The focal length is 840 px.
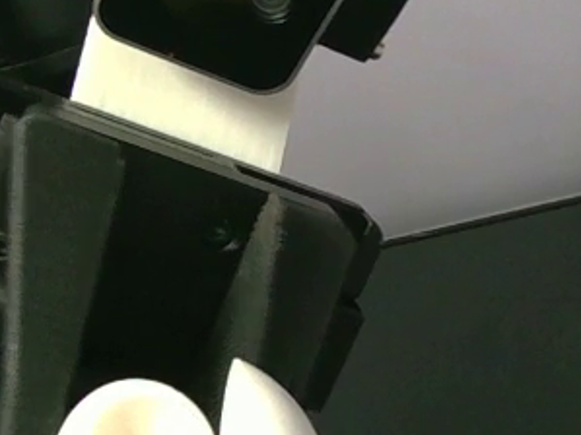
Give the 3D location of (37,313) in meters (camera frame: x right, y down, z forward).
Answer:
(-0.040, 0.015, 0.135)

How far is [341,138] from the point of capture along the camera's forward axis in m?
0.847

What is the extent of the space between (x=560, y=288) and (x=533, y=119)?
0.704 ft

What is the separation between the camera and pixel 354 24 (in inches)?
6.69

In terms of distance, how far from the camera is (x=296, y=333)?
5.94 inches

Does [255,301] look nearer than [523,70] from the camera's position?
Yes

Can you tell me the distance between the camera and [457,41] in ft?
2.747

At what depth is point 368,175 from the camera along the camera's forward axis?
0.882 metres

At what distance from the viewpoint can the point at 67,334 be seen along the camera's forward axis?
0.135 metres

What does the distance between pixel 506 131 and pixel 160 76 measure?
800 millimetres

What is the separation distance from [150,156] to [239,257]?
0.087ft

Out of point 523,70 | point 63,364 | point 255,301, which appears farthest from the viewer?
point 523,70

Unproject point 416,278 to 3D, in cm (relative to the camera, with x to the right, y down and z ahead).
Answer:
(12.0, 5.7, 81.5)

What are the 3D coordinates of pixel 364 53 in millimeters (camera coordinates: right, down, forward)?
(16, -35, 175)

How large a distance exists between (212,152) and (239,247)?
0.020 metres

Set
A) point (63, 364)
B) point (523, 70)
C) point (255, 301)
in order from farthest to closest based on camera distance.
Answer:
1. point (523, 70)
2. point (255, 301)
3. point (63, 364)

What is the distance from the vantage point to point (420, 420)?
0.664 metres

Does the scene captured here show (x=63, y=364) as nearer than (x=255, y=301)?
Yes

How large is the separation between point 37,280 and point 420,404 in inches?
22.64

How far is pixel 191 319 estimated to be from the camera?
159mm

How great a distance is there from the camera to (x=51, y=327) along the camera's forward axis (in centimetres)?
13.5

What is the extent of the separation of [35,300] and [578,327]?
0.685 m
